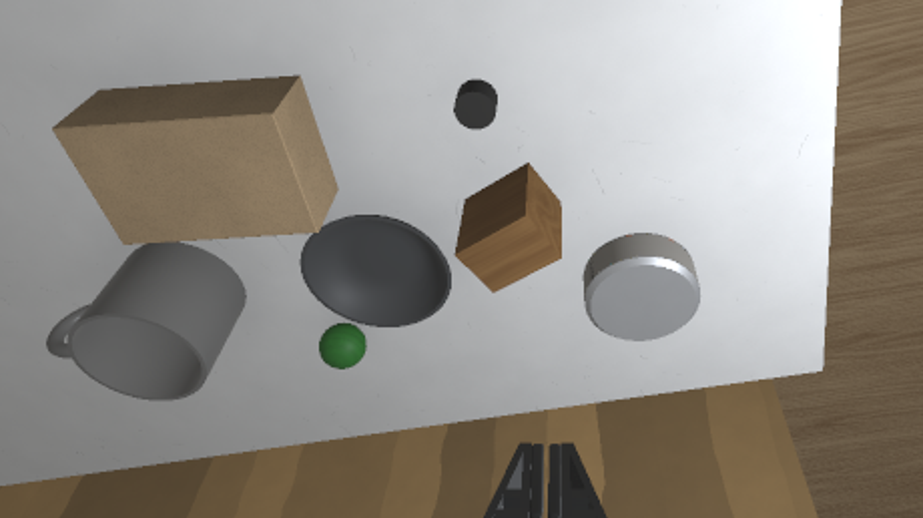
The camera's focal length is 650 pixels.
> please estimate depth for the block seen at (510, 229)
a. 0.123 m
b. 0.401 m
c. 0.222 m
b. 0.401 m
> Which of the can and the mug is closer to the fingertips of the robot arm?
a. the mug
b. the can
b. the can
> What lateral correction lines the TCP up with the block seen at (510, 229)?
a. 0.026 m to the right
b. 0.026 m to the left
b. 0.026 m to the left
> What's the horizontal offset of the bowl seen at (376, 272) from the tool tip in this view?
a. 0.135 m to the left
b. 0.135 m to the right
a. 0.135 m to the left
> Determine the axial distance between the fingertips and the ball.
a. 0.106 m
b. 0.171 m
c. 0.277 m
c. 0.277 m
> In this picture, the ball is left of the gripper or right?
a. left
b. right
a. left
> what's the side-to-side gap from the fingers to the box seen at (203, 159)
a. 0.203 m to the left
b. 0.203 m to the right
a. 0.203 m to the left
